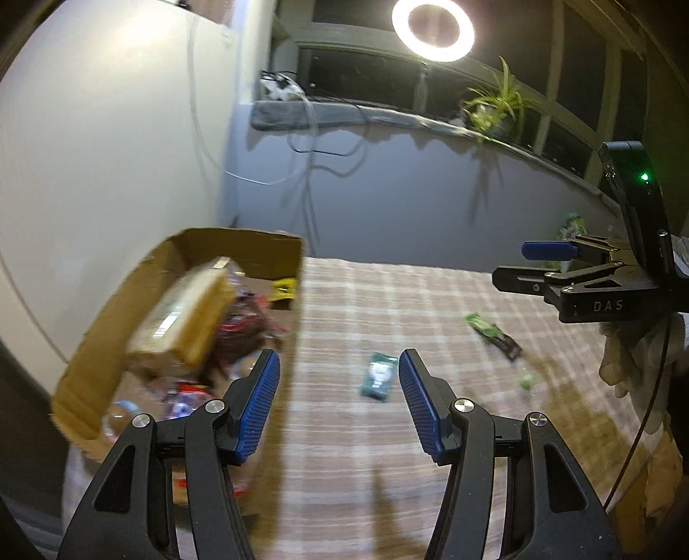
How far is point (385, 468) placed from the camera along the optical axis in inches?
6.41

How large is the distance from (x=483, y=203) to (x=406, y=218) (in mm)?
260

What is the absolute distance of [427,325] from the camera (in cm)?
28.4

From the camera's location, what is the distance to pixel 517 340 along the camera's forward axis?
0.276 meters

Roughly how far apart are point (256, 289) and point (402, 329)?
0.561 feet

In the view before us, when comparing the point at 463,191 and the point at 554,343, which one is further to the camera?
the point at 463,191

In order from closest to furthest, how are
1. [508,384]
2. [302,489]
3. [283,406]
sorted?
[302,489] → [283,406] → [508,384]

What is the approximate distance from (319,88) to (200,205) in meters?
1.078

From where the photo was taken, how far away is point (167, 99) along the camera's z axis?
250mm

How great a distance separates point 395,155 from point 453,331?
524 millimetres

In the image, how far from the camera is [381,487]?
150mm

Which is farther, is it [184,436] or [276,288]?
[276,288]

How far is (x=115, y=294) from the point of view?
0.596ft

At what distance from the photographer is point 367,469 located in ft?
0.531

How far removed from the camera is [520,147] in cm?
59.1

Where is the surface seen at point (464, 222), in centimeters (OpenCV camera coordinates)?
(39.6, -20.1, 74.9)

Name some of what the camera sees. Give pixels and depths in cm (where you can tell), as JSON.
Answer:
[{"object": "cardboard box", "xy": [99, 345]}, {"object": "small teal packet", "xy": [378, 375], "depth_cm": 22.5}]

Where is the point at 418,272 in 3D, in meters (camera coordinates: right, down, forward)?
(0.111, -0.019, 0.359)
